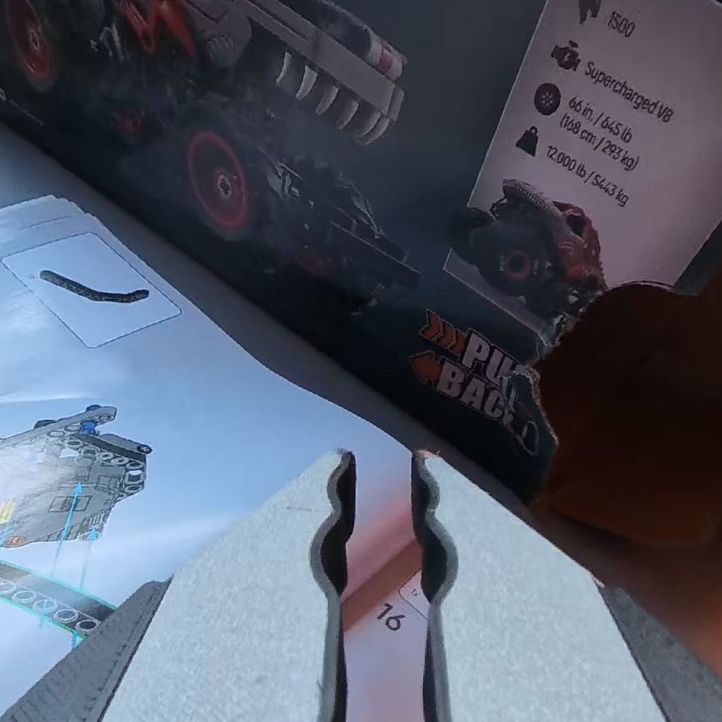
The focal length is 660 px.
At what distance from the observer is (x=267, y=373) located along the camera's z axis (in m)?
0.223

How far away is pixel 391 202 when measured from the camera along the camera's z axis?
7.95 inches

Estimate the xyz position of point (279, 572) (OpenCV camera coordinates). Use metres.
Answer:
(-0.012, 0.032, 0.093)

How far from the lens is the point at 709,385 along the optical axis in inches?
9.38

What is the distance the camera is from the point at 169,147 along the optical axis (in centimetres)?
24.6

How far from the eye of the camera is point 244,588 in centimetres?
9.0

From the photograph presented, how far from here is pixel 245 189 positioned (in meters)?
0.233

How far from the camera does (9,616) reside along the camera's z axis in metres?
0.134

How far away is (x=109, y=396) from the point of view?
8.05 inches

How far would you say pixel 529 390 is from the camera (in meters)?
0.187
